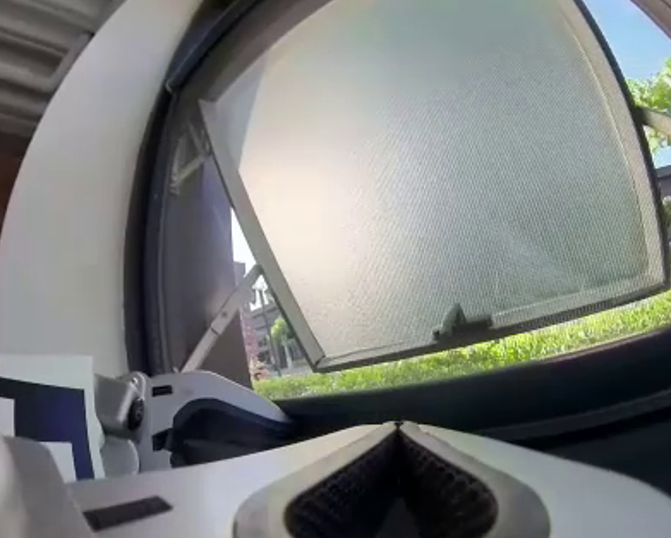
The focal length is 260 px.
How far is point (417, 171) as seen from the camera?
447 mm

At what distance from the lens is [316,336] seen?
0.662 m

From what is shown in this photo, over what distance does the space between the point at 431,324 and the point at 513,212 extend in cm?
27.3

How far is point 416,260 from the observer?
0.487 m

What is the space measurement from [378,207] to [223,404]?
1.402 ft

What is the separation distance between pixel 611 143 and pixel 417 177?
35.3cm

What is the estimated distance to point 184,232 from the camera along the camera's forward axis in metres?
0.533

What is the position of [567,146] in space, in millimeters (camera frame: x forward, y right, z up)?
(303, 366, 218)

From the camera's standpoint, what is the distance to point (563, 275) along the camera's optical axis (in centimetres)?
34.8

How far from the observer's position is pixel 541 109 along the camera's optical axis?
12.26 inches

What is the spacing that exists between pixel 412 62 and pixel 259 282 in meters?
0.565

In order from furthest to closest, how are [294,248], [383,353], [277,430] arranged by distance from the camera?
1. [294,248]
2. [383,353]
3. [277,430]

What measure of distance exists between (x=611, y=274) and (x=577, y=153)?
227mm

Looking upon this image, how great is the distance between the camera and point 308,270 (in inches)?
24.49

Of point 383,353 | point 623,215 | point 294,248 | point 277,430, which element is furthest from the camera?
point 294,248

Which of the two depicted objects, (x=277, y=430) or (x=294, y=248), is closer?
(x=277, y=430)

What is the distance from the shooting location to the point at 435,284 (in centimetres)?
47.9

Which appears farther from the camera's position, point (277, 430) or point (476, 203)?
point (476, 203)

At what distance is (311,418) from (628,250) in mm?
554

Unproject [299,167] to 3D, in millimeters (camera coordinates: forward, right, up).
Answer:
(568, -83, 220)

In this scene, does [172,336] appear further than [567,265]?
Yes

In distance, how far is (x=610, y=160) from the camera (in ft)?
0.870

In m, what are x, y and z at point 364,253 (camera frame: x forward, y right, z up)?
(0.540, 0.059, 0.032)
